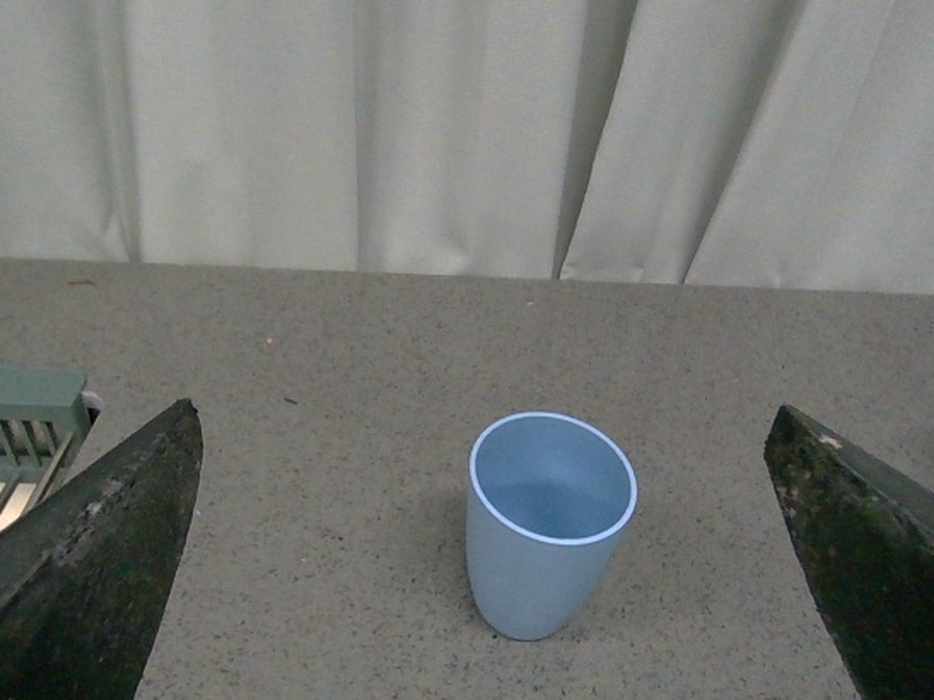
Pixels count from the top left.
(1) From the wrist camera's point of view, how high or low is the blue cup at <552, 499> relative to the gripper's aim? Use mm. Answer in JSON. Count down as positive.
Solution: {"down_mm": 212}
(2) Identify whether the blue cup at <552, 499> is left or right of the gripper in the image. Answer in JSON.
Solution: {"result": "right"}
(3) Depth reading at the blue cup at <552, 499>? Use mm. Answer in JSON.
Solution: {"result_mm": 374}
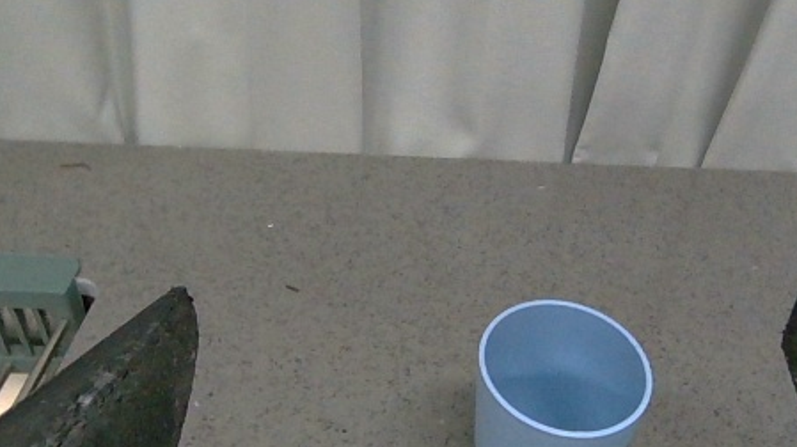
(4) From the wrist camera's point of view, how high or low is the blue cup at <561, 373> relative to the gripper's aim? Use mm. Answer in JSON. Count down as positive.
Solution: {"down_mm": 201}
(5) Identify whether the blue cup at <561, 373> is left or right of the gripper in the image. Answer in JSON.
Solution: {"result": "right"}
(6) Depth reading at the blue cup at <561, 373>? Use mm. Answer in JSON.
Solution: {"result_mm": 371}
